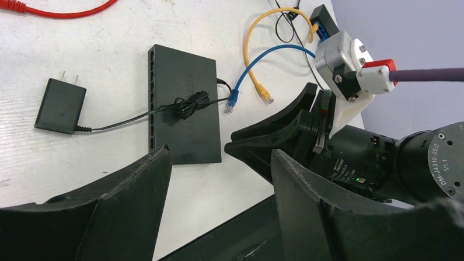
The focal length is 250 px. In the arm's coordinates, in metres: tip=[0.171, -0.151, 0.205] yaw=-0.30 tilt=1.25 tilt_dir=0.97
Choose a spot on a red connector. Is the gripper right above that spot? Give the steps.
Red connector: at (4, 2)
Going straight down, the gripper lands at: (115, 169)
Gap right in the image ≈ -0.127 m
Gap up in the image ≈ 0.156 m
Image right, in the arm's axes = (cos(yaw), sin(yaw)) = (cos(-0.30), sin(-0.30)) = (0.955, -0.296)
Image up, in the arm's axes = (-sin(yaw), cos(yaw)) = (0.296, 0.955)
Move = gap right × image right + gap up × image up = -0.127 × (0.955, -0.296) + 0.156 × (0.296, 0.955) = (-0.075, 0.187) m
New position = tip + move = (0.171, -0.151) + (-0.075, 0.187) = (0.096, 0.036) m
Distance to move = √((-0.075)² + 0.187²) = 0.201 m
Lined up (within 0.02 m)? 0.201 ≥ 0.02, so no
